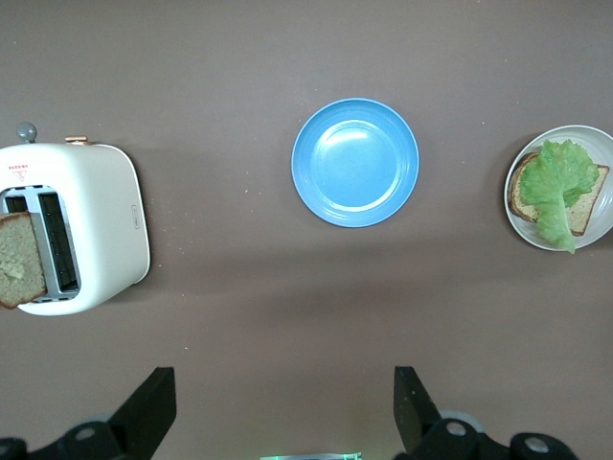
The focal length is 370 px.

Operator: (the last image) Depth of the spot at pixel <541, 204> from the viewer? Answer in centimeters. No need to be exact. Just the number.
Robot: 57
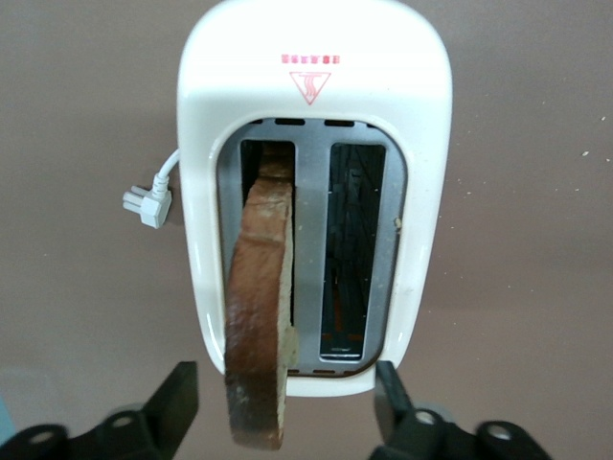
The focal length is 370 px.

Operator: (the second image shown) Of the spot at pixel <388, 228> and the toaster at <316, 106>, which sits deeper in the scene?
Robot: spot at pixel <388, 228>
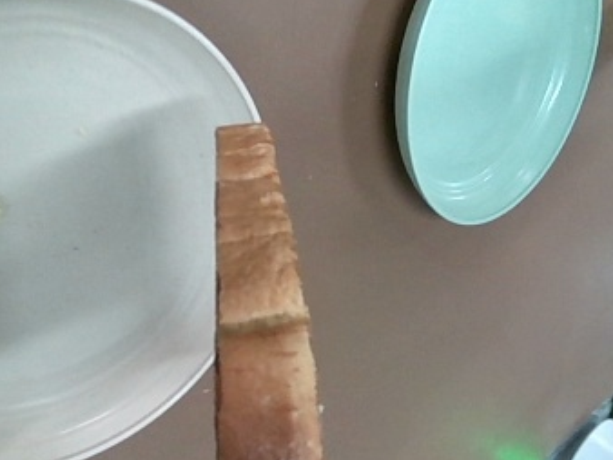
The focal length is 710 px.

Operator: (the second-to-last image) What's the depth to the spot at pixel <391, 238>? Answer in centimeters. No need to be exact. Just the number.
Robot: 19
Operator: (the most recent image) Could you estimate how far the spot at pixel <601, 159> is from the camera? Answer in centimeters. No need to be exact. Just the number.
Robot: 63
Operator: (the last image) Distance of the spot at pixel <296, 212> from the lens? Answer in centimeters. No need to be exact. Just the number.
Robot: 38
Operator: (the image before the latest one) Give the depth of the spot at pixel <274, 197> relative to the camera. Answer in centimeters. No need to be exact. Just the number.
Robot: 16
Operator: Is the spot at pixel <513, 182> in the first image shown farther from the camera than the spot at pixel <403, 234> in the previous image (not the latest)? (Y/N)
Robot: Y
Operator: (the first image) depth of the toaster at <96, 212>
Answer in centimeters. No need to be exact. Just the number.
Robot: 48
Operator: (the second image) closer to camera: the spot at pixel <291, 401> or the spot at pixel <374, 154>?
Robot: spot at pixel <374, 154>
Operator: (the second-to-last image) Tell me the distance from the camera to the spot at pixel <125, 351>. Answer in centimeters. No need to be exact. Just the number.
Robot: 43
